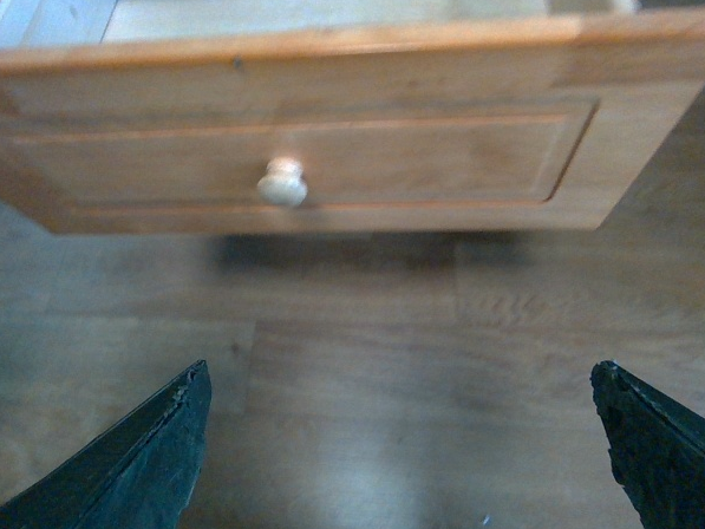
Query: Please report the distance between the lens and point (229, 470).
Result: 50.1 centimetres
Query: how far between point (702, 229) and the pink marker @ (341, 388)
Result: I can't tell, because I don't see any pink marker.
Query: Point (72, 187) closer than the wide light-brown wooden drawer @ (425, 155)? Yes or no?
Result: No
